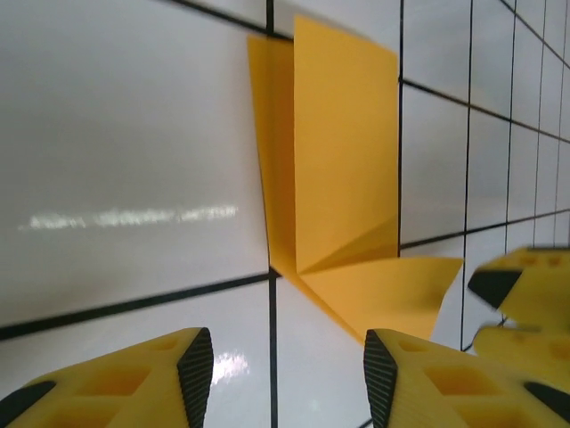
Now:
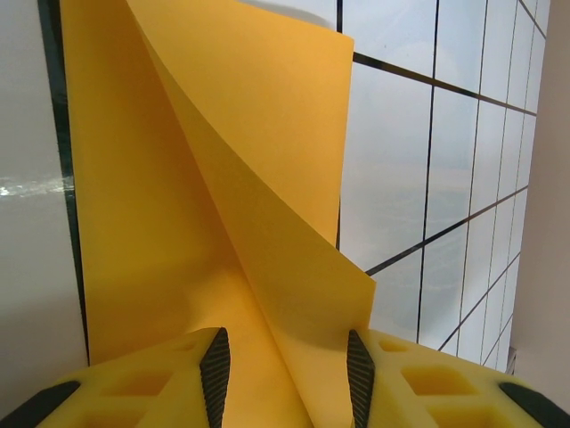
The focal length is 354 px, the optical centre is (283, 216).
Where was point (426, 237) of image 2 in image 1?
[467, 228]
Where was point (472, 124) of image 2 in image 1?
[505, 142]
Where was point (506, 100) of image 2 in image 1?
[538, 125]
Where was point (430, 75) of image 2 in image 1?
[466, 99]
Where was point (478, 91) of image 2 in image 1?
[509, 116]
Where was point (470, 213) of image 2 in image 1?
[507, 219]
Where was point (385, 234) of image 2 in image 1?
[433, 217]
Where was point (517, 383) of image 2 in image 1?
on the gripper
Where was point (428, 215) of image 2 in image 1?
[468, 211]
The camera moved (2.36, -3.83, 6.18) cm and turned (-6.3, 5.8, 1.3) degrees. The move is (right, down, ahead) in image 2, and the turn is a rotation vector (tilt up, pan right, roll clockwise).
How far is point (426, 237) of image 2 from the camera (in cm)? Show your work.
Same point in image 1: (467, 228)
Lens distortion: small
With the camera's turn undone = (467, 228) rotated by (6.3, -5.8, -1.3) degrees = (424, 186)
Parallax in y = 186 - 237 = -51 px
Pixels from centre = 186 - 216 = -30 px
Depth = (focal length * move down - pixels from centre * move ahead) / parallax = (354 * (-3.83) - (-30) * 6.18) / (-51) = (-1355.82 - (-185.4)) / (-51) = -1170.42 / (-51) = 22.9 cm
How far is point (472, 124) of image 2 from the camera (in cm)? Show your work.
Same point in image 1: (505, 142)
Lens distortion: small
With the camera's turn undone = (505, 142) rotated by (6.3, -5.8, -1.3) degrees = (461, 101)
Parallax in y = 101 - 124 = -23 px
Pixels from centre = 101 - 216 = -115 px
Depth = (focal length * move down - pixels from centre * move ahead) / parallax = (354 * (-3.83) - (-115) * 6.18) / (-23) = (-1355.82 - (-710.7)) / (-23) = -645.12 / (-23) = 28.0 cm
